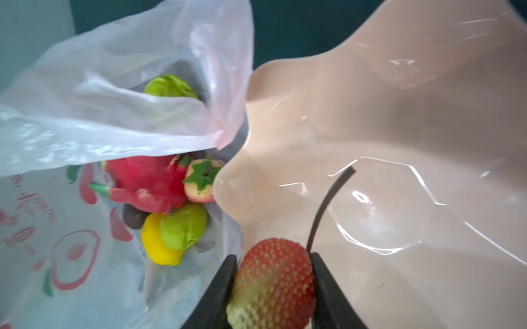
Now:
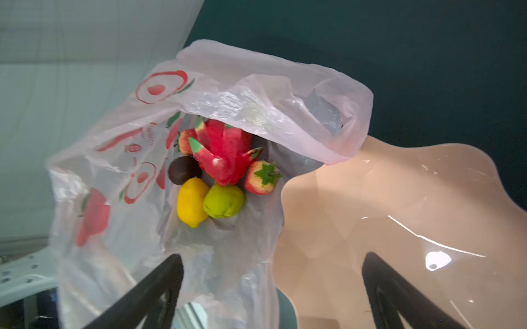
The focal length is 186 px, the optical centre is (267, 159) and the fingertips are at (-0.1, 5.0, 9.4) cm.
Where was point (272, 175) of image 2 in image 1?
[209, 173]
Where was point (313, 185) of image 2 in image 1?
[249, 163]
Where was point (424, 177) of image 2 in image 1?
[383, 79]
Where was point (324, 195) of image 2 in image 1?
[270, 168]
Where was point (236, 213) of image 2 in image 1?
[206, 230]
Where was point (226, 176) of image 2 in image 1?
[161, 205]
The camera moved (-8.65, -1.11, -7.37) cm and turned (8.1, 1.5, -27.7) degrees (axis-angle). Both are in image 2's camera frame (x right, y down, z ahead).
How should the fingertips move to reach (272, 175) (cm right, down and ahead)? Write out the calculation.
Match in image 1: (209, 173)
Lens distortion: small
Without the rotation = (209, 173) rotated by (-8.1, -1.5, 27.7) degrees = (197, 169)
Disparity in x = 197 − 272 = -75 px
Pixels from centre = 197 − 267 = -70 px
Depth = (focal length × move right − pixels from centre × move ahead) / disparity = (186 × (-8.65) − (-70) × (-7.37)) / (-75) = (-1608.9 − 515.9) / (-75) = -2124.8 / (-75) = 28.3 cm
Right of the camera ≈ 0.8 cm
Down from the camera ≈ 2.2 cm
From the fingertips = (right, down, depth) − fingertips = (0.8, 2.2, 28.3) − (-0.1, 5.0, 9.4) = (0.9, -2.8, 18.9) cm
Between the fingers? no
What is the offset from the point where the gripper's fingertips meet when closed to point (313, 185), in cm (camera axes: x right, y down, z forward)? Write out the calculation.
Match in image 1: (249, 163)
Lens distortion: small
Without the rotation = (249, 163) rotated by (-8.1, -1.5, 27.7) degrees = (238, 178)
Disparity in x = 238 − 313 = -75 px
Pixels from centre = 238 − 267 = -29 px
Depth = (focal length × move right − pixels from centre × move ahead) / disparity = (186 × (-8.65) − (-29) × (-7.37)) / (-75) = (-1608.9 − 213.73) / (-75) = -1822.63 / (-75) = 24.3 cm
Right of the camera ≈ 6.0 cm
Down from the camera ≈ 3.1 cm
From the fingertips = (right, down, depth) − fingertips = (6.0, 3.1, 24.3) − (-0.1, 5.0, 9.4) = (6.1, -1.9, 14.9) cm
Between the fingers? no
